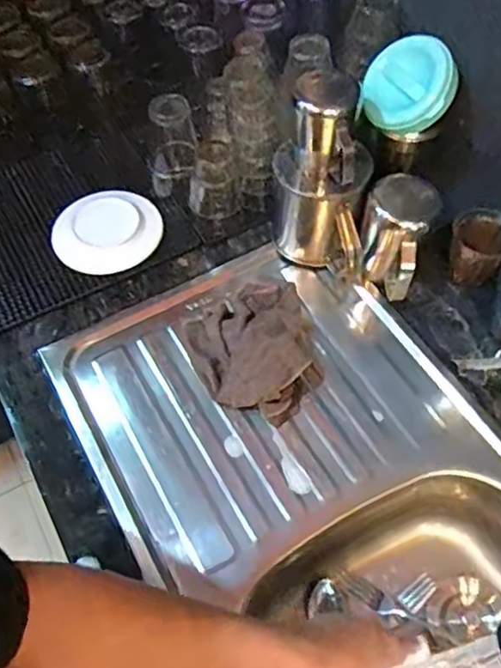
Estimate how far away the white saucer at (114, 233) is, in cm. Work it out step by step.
Edge pixels: (51, 233), (164, 233)
Real size ≈ 15.3 cm
Size in the image = 164 − 51 = 113 px
Focal length ≈ 620 px
Depth = focal length × real size / size in the image = 620 × 15.3 / 113 = 83.9 cm
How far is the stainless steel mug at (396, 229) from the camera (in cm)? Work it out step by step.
Edge pixels: (415, 175), (372, 282)
Real size ≈ 13.8 cm
Size in the image = √((415 − 372)² + (282 − 175)²) = 115 px
Depth = focal length × real size / size in the image = 620 × 13.8 / 115 = 74.4 cm
